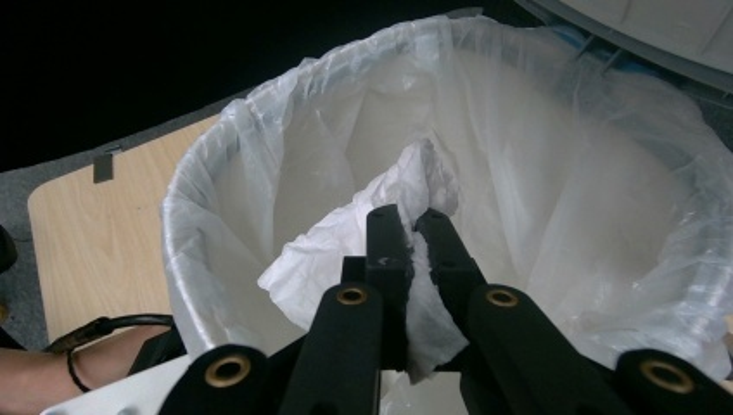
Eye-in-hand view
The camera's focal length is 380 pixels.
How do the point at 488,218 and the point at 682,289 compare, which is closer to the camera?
the point at 682,289
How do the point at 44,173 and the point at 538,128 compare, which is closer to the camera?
the point at 538,128
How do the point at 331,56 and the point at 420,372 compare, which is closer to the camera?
the point at 420,372
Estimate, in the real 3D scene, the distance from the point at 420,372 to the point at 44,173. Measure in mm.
1558 mm
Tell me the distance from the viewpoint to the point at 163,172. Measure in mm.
464 mm
